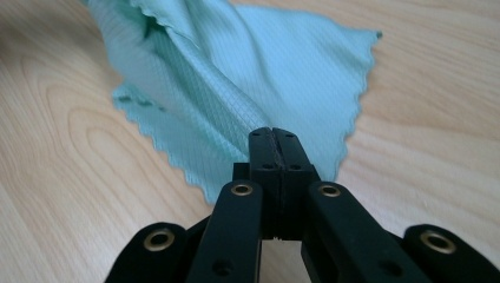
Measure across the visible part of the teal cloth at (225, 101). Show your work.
Actual size ≈ 13.7 cm
Opposite edges: (114, 101), (357, 101)
Size in pixels = 357 − 114 = 243 px
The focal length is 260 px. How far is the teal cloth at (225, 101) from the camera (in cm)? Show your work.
Depth = focal length × actual size ÷ size in pixels = 260 × 13.7 ÷ 243 = 14.7 cm
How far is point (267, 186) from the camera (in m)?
0.077
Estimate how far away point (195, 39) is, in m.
0.148
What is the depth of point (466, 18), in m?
0.173
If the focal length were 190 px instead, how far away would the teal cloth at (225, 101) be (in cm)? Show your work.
Depth = focal length × actual size ÷ size in pixels = 190 × 13.7 ÷ 243 = 10.7 cm
